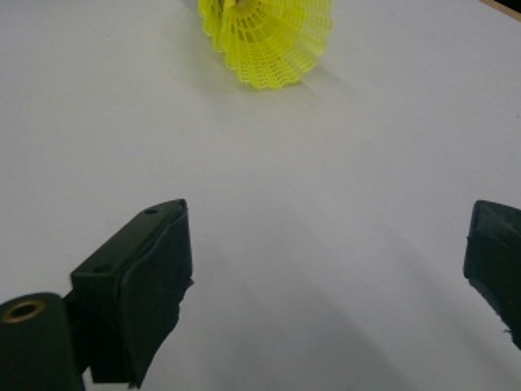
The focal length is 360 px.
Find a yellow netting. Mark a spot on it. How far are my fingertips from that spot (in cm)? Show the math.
Where the fingertips would meet: pixel (325, 216), depth ≈ 11.2 cm
Yellow netting: pixel (271, 33), depth ≈ 21.7 cm
Ahead = object depth − fingertip depth = 21.7 − 11.2 = 10.5 cm
Right of the fingertips ≈ -2.5 cm
Down from the fingertips ≈ -10.6 cm
Straight-line distance = √(ahead² + right² + down²) = √(10.5² + (-2.5)² + (-10.6)²) = 15.1 cm
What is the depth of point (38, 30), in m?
0.208
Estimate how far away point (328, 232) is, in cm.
14.9
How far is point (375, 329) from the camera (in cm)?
12.6
